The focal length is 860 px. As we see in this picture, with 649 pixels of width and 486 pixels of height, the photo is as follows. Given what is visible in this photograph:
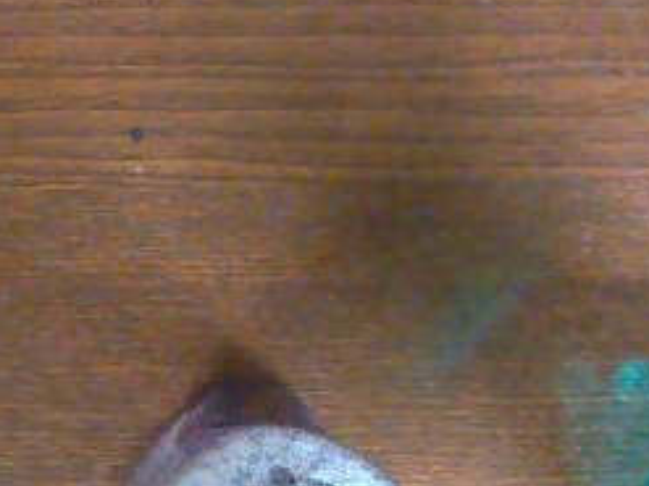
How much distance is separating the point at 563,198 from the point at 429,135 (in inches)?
1.37

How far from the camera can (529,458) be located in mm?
209

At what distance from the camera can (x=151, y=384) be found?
0.202 m

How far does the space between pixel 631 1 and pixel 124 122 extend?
0.405 feet

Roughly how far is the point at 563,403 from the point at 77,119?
13.5 cm

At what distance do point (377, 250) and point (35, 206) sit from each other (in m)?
0.084

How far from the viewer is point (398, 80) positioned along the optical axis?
0.709ft

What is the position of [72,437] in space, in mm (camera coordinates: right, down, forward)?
(-61, 47, 199)

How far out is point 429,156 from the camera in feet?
0.705

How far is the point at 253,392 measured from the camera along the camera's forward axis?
204 mm

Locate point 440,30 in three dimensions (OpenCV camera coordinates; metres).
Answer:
(0.026, -0.050, 0.218)

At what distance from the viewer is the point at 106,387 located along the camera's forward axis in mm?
201

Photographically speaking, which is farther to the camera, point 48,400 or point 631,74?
point 631,74

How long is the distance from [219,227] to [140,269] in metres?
0.022

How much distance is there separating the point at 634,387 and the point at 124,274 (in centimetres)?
12.4

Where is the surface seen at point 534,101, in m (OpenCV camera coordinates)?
(0.048, -0.033, 0.219)

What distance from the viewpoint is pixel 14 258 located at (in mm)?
202

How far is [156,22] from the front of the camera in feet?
0.695

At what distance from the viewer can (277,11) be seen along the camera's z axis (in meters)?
0.215
